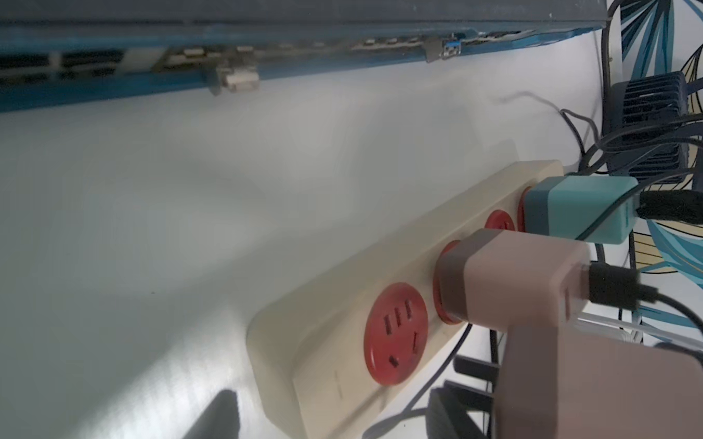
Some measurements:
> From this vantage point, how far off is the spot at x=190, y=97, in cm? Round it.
11
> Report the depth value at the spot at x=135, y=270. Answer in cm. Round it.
10
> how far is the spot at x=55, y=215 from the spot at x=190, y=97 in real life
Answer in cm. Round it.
5
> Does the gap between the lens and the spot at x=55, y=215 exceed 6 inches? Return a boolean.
False
